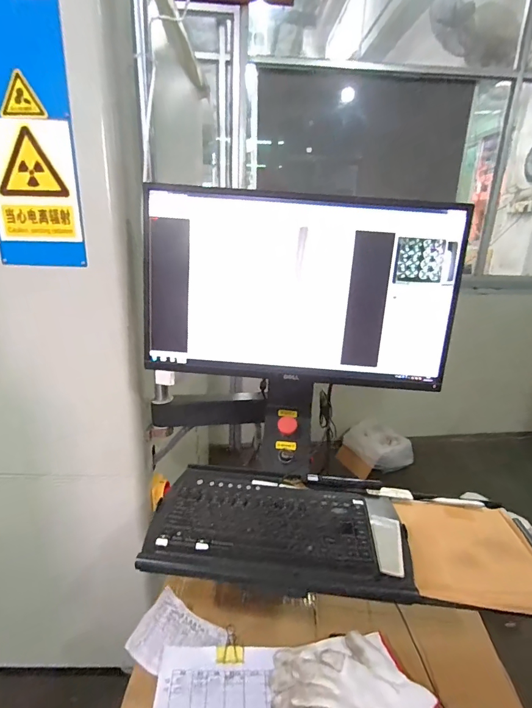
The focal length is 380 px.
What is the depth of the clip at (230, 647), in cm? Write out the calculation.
Endpoints: (230, 625), (230, 665)
Actual size: about 6.4 cm
Size in the image = 665 - 625 = 40 px
Depth = focal length * actual size / size in the image = 380 * 6.4 / 40 = 60.8 cm
